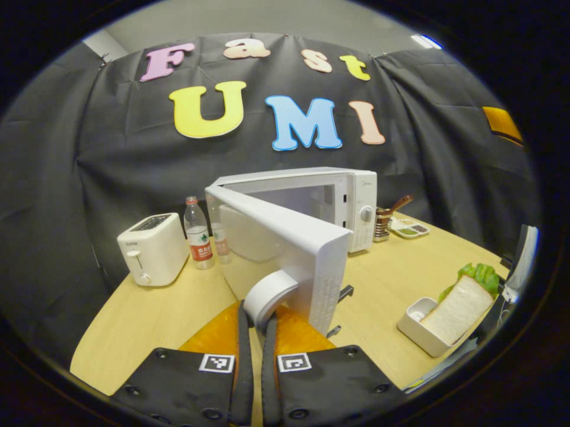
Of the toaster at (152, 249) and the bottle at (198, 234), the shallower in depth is the toaster.
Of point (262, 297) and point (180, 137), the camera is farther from point (180, 137).
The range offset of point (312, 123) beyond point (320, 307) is 68.7 cm.
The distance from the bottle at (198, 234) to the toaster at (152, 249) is 14.9 cm.
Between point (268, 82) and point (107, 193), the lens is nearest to point (107, 193).
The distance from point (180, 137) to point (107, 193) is 45.4 cm.
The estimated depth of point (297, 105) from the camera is 77.6 cm.
